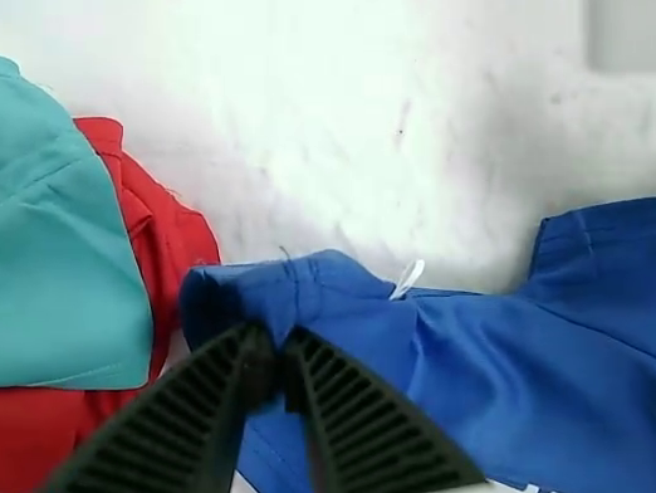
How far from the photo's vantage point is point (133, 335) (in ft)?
0.799

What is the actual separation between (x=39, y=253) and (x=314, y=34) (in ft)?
0.535

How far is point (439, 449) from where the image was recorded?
0.089 m

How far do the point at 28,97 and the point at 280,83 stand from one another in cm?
11.4

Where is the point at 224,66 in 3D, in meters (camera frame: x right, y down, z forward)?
(-0.052, -0.090, 0.284)

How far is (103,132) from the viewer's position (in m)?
0.249

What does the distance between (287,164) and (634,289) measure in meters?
0.164

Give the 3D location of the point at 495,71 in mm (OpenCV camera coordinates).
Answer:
(80, -83, 276)

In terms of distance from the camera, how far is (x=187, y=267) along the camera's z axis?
264 mm

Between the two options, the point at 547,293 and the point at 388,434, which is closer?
the point at 388,434

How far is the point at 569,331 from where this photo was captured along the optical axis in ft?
0.803

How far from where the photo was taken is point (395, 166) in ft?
0.919

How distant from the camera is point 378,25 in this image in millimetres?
279

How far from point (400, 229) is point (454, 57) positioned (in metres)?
0.086

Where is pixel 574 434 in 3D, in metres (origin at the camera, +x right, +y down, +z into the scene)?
(0.101, 0.077, 0.237)

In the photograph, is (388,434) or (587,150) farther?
(587,150)

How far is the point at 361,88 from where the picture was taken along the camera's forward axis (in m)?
0.280

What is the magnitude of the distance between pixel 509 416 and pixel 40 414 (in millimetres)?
195

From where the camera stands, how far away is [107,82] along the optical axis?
28.8cm

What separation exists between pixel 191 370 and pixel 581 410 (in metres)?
0.187

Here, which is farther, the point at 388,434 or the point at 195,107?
the point at 195,107
